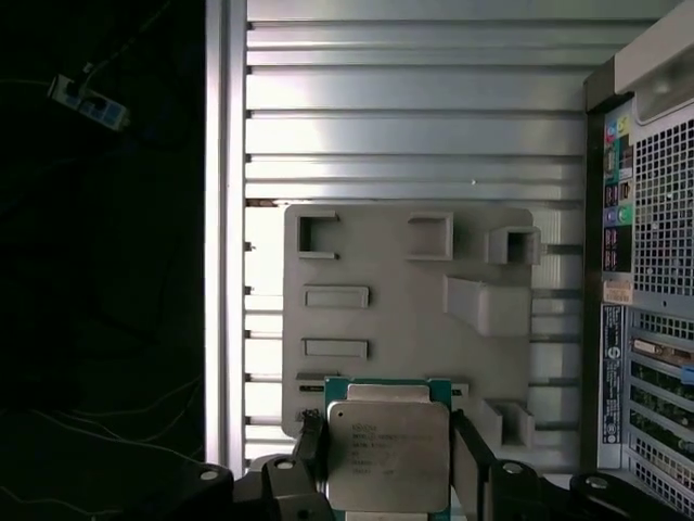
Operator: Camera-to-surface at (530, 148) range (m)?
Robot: about 0.375 metres
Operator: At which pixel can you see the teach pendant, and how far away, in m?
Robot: I don't see any teach pendant in this image.
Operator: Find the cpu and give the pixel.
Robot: (387, 457)
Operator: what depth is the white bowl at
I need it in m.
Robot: I don't see a white bowl.
